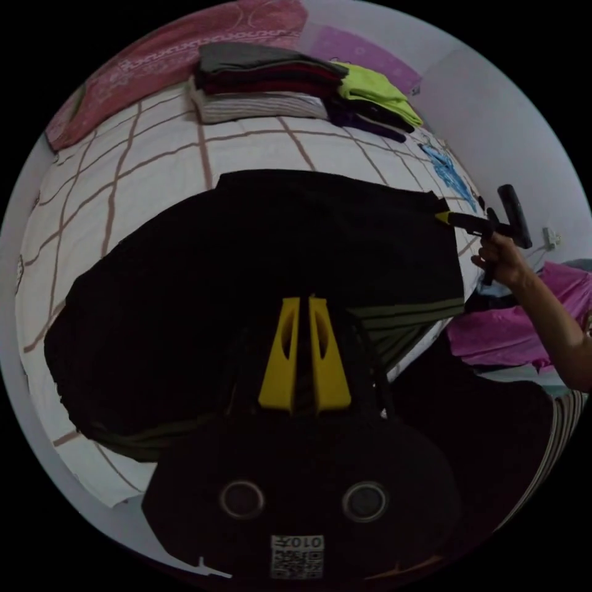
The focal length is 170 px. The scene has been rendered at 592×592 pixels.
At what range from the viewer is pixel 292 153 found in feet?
0.879

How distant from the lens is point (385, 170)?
346 mm

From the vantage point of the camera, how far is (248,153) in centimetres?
24.3

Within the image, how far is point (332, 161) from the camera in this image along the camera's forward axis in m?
0.293

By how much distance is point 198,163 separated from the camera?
214 millimetres

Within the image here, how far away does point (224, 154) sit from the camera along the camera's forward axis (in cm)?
23.0

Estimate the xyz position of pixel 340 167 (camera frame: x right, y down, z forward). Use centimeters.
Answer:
(8.7, -28.7, 29.7)

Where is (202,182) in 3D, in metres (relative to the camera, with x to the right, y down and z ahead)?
(-0.158, -0.194, 0.214)

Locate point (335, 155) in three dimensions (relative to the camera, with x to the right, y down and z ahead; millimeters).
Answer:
(79, -330, 300)

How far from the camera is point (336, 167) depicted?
0.293 metres

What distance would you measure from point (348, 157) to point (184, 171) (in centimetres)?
35.0

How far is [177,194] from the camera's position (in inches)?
7.90

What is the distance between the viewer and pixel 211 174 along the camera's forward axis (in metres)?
0.220
